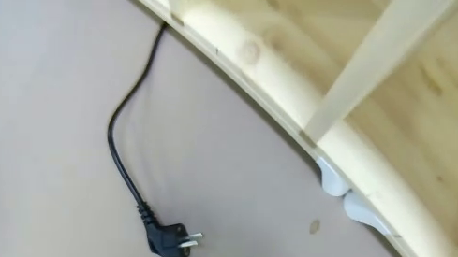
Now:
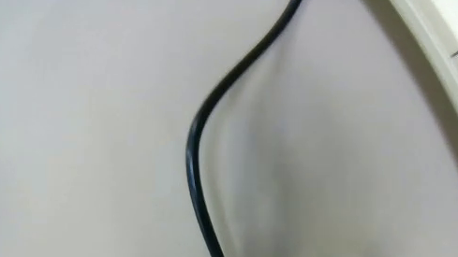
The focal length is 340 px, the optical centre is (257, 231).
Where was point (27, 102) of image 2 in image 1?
[15, 146]
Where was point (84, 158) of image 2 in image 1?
[55, 167]
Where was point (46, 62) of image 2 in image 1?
[23, 121]
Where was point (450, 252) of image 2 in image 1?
[271, 159]
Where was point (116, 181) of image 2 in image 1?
[75, 174]
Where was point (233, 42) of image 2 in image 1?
[124, 88]
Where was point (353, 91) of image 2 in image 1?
[188, 93]
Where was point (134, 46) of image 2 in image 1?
[73, 102]
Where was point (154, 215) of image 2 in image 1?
[98, 186]
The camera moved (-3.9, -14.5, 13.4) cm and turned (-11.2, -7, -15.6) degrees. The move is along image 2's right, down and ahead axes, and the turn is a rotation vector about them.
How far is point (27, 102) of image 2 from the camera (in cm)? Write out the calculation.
In image 1: (15, 146)
Lens distortion: too large to triangulate
Estimated depth ≈ 19.7 cm
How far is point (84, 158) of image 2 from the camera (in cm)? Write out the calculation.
In image 1: (55, 167)
Lens distortion: too large to triangulate
Estimated depth ≈ 20.1 cm
